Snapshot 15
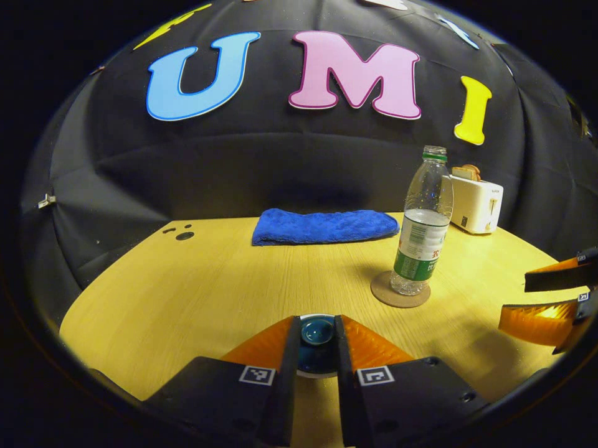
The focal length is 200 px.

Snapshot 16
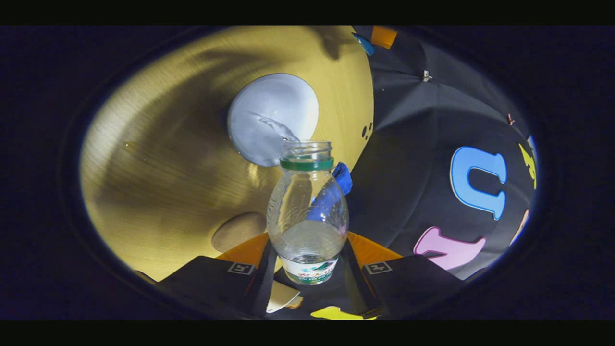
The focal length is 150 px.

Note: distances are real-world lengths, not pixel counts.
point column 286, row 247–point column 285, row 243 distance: 0.4 cm
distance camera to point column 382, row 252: 8.5 cm
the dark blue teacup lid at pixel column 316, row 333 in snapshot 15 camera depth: 11.6 cm
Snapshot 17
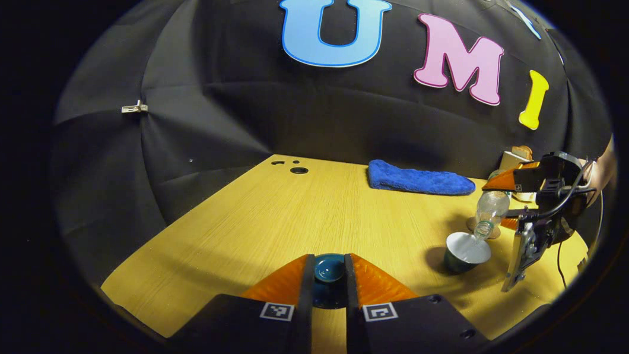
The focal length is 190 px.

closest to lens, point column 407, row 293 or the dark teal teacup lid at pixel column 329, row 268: point column 407, row 293
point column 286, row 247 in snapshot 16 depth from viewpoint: 9.6 cm
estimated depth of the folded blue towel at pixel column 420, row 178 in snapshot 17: 56.3 cm
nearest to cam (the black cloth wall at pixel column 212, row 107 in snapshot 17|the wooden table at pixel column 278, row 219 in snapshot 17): the wooden table
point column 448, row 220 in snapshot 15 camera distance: 19.1 cm
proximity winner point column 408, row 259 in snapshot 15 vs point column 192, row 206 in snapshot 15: point column 408, row 259 in snapshot 15
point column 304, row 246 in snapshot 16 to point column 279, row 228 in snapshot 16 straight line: 2.3 cm
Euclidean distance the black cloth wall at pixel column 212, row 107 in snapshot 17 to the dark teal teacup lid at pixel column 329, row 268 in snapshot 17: 65.5 cm
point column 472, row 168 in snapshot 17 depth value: 57.9 cm
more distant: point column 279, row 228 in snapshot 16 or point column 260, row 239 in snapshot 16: point column 260, row 239 in snapshot 16
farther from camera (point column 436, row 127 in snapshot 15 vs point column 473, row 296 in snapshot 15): point column 436, row 127 in snapshot 15
